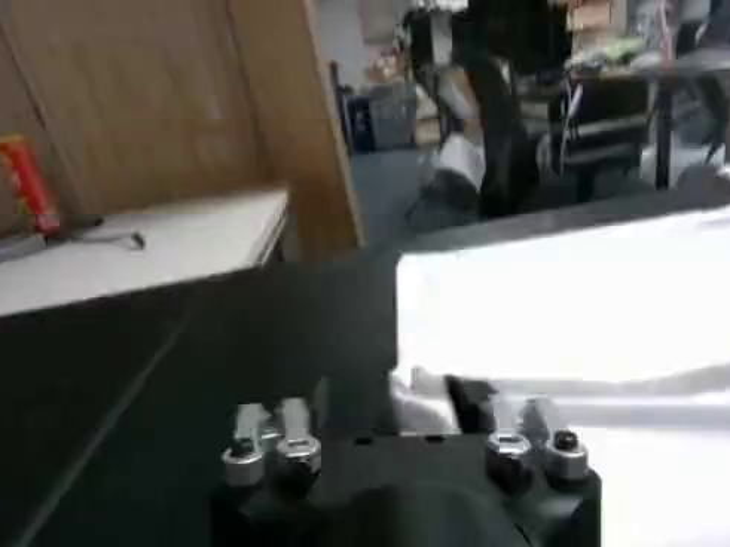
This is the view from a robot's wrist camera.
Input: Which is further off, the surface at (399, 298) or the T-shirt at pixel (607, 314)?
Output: The surface at (399, 298).
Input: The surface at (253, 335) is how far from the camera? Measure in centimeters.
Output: Approx. 42.1 centimeters.
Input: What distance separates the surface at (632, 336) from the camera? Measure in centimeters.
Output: Approx. 30.2 centimeters.
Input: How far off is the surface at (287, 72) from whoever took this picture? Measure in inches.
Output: Approx. 39.5 inches.
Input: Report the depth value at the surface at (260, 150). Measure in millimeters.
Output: Approx. 1273 millimeters.
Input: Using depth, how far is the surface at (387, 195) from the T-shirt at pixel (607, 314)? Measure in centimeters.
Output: Approx. 390.8 centimeters.
